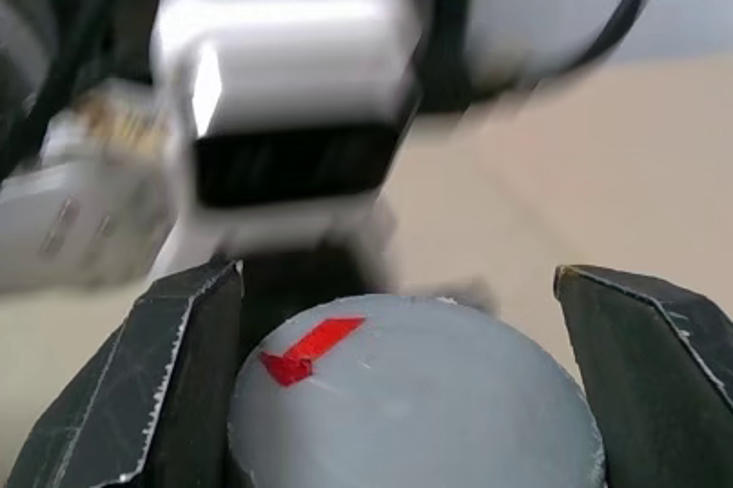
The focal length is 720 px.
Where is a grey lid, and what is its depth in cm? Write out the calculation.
Pixel: (430, 468)
Endpoints: (233, 474), (600, 445)
Size in pixels = √((600 - 233)² + (474 - 445)²) = 368 px
Actual size ≈ 4.3 cm
Depth = focal length × actual size / size in pixels = 720 × 4.3 / 368 = 8.4 cm
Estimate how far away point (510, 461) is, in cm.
8.2
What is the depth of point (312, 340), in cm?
9.6
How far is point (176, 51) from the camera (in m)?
0.13
